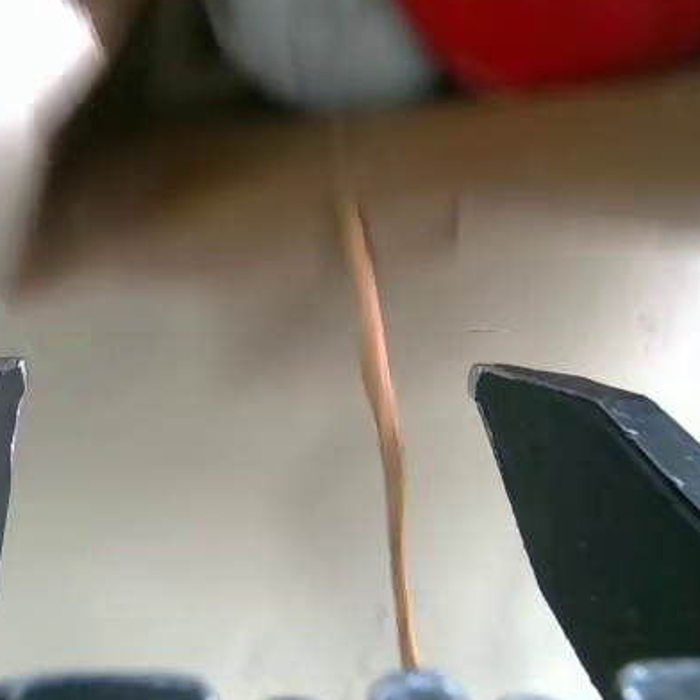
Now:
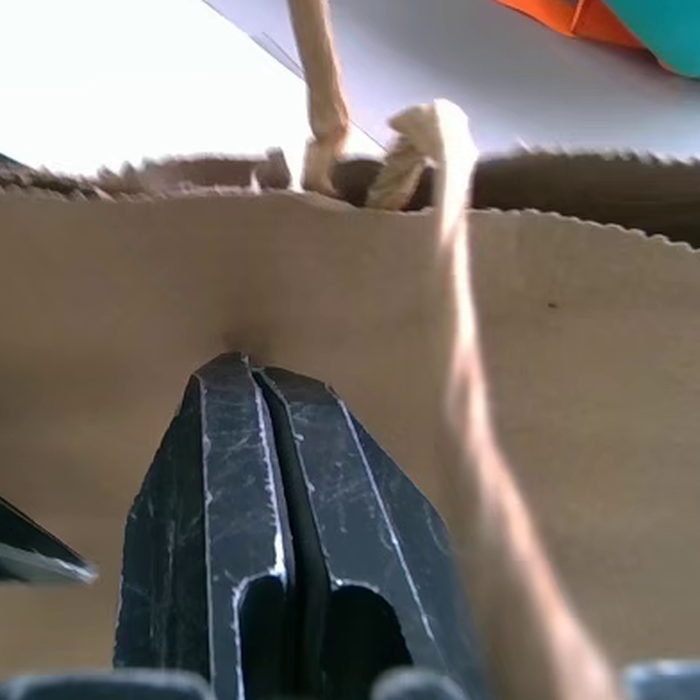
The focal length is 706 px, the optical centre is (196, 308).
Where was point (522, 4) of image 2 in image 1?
out of view
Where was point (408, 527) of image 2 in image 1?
on the gripper
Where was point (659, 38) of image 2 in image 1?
out of view
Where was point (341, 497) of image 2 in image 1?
on the gripper
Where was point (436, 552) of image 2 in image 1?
on the gripper
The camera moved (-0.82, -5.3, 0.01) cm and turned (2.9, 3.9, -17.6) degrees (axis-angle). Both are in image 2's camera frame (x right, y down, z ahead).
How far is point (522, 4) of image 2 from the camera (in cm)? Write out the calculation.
Match in image 1: out of view, so can't triangulate
Depth by eye ≈ 35.9 cm
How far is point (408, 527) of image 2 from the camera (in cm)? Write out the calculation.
Match in image 1: it moves with the camera, so can't triangulate
Depth by eye ≈ 6.2 cm
